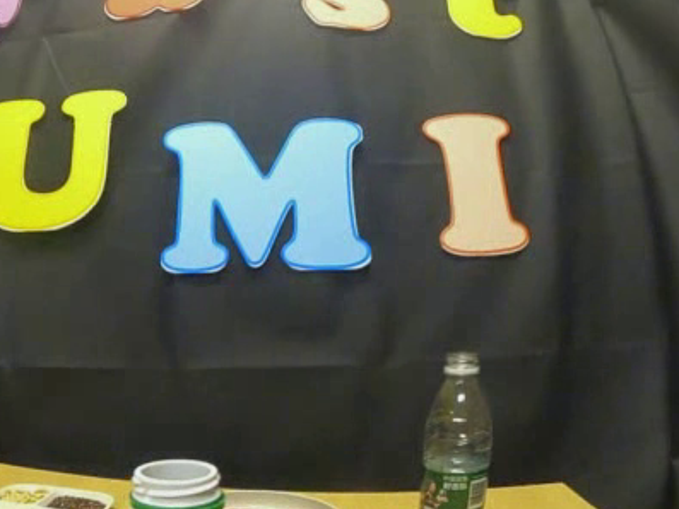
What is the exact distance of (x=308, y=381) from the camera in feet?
2.792

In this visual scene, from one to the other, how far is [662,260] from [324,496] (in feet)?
2.404

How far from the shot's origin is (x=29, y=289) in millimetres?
848

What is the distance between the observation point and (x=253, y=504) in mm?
563

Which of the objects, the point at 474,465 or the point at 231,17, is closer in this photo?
the point at 474,465

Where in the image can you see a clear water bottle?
(457, 448)

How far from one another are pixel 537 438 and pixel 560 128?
63.4cm

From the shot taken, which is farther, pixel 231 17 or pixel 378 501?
pixel 231 17

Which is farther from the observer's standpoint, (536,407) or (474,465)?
(536,407)

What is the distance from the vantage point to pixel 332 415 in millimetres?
843

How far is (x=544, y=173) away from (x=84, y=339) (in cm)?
86.0

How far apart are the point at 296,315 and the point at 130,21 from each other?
735mm

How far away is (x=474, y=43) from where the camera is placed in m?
1.010

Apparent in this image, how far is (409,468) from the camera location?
2.740 ft

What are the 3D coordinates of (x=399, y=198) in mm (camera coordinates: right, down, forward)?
(100, -106, 922)

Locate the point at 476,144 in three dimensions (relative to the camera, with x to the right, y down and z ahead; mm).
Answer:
(244, -225, 955)

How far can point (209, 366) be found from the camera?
845mm

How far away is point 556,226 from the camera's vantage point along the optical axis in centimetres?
94.0
